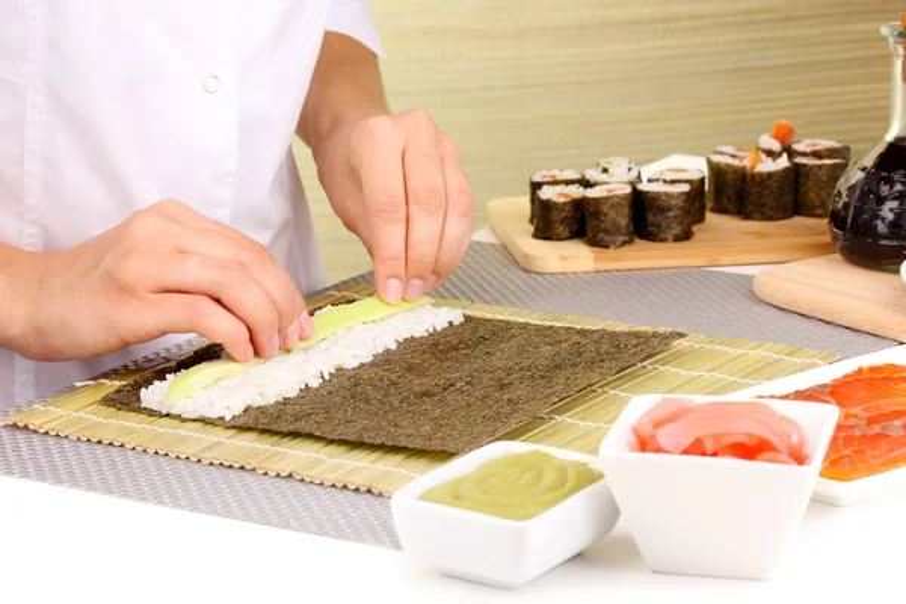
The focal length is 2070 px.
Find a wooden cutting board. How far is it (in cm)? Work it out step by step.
Pixel: (651, 254)
Opposite edges: (497, 236), (832, 245)
Size in pixels = √((832 - 497)² + (245 - 236)²) = 335 px
Actual size ≈ 19.4 cm
Depth = focal length × actual size / size in pixels = 2070 × 19.4 / 335 = 119.9 cm
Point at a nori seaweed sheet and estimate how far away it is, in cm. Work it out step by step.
Pixel: (446, 385)
Opposite edges: (101, 403), (681, 335)
Size in pixels = √((681 - 101)² + (403 - 335)²) = 584 px
Actual size ≈ 26.1 cm
Depth = focal length × actual size / size in pixels = 2070 × 26.1 / 584 = 92.5 cm
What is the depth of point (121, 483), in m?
0.865
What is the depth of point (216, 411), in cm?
91.6
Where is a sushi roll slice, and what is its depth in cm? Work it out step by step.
Pixel: (769, 189)
Opposite edges: (769, 159), (769, 219)
Size in pixels = 219 - 159 = 60 px
Actual size ≈ 3.7 cm
Depth = focal length × actual size / size in pixels = 2070 × 3.7 / 60 = 127.7 cm
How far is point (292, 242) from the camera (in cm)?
122.7
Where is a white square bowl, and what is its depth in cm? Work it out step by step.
Pixel: (714, 497)
Opposite edges: (618, 503), (814, 485)
Size in pixels = √((814 - 618)² + (503 - 485)²) = 197 px
Actual size ≈ 7.2 cm
Depth = focal length × actual size / size in pixels = 2070 × 7.2 / 197 = 75.7 cm
